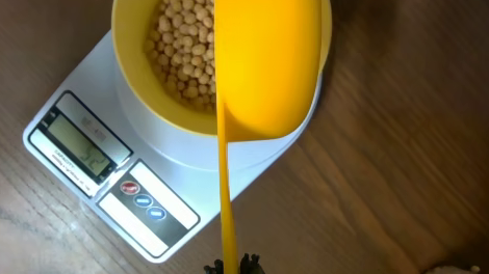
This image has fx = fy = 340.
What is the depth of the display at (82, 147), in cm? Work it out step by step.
Actual size: about 5.1 cm
Edge pixels: (54, 121), (104, 168)
Size in pixels = sqrt((104 - 54)^2 + (168 - 121)^2) = 69 px
Distance = focal length * actual size / size in pixels = 340 * 5.1 / 69 = 25.1 cm
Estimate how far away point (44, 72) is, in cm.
26.7
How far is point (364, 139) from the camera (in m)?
0.277
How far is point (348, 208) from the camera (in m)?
0.287
